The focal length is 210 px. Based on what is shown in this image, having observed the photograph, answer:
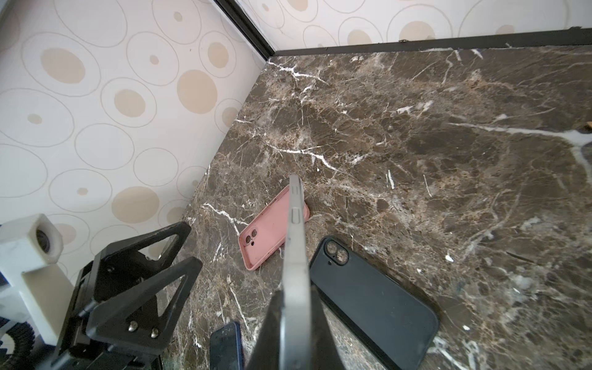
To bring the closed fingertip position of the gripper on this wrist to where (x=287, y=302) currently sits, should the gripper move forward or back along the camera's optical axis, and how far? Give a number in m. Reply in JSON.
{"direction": "back", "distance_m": 0.020}

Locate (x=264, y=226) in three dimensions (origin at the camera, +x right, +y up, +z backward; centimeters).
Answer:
(-5.8, -7.4, -37.9)

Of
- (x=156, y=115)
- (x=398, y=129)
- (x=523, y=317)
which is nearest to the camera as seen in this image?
(x=523, y=317)

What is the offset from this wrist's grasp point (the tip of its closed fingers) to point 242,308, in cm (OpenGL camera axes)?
(-9.0, -14.7, -25.5)

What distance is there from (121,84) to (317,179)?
493mm

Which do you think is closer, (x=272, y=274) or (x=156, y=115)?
(x=272, y=274)

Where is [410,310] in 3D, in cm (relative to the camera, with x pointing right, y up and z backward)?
(11.9, -12.4, -21.6)

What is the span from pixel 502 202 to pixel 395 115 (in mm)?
158

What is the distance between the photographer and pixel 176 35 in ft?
1.65

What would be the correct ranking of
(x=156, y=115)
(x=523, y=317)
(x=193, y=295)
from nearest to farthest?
1. (x=523, y=317)
2. (x=193, y=295)
3. (x=156, y=115)

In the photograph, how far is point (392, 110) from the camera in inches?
12.09

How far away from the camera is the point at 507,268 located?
185 mm

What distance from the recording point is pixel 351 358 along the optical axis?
0.23m

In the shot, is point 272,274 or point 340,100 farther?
point 340,100

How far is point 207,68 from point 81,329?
0.58 meters

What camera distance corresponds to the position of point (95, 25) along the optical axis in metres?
0.41

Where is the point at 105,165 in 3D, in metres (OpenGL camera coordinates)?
(-0.459, 0.041, -0.498)

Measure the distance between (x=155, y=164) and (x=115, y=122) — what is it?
0.12 m

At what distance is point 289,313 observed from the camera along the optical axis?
0.07 m

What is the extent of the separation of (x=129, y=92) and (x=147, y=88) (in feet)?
0.13

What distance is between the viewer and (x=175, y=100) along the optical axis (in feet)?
1.78

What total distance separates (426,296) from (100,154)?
676 mm

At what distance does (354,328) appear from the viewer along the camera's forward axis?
241mm

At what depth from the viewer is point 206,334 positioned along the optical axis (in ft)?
1.25

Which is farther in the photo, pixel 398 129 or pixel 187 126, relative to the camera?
pixel 187 126

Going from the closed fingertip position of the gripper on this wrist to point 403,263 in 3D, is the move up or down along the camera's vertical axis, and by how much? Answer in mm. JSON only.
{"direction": "down", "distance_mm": 34}

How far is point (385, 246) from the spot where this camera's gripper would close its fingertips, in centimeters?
19.2
